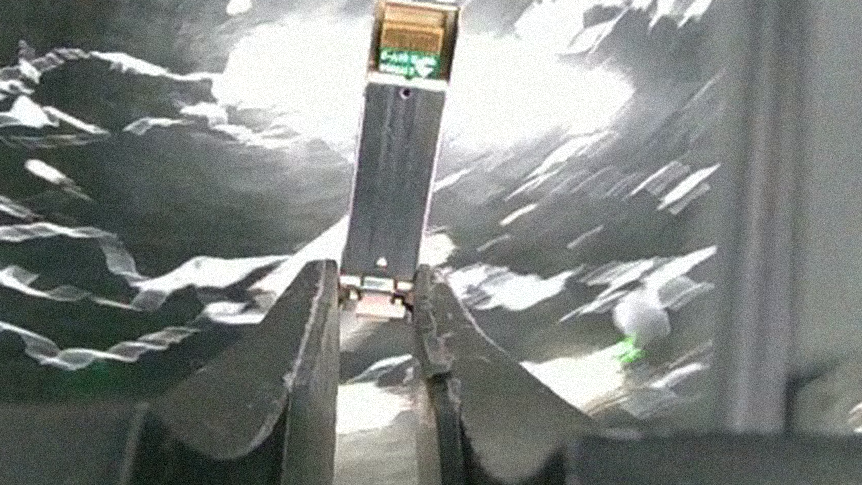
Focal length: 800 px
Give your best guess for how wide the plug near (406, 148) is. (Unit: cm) 1.3 cm
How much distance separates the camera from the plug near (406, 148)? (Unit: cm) 13.7 cm
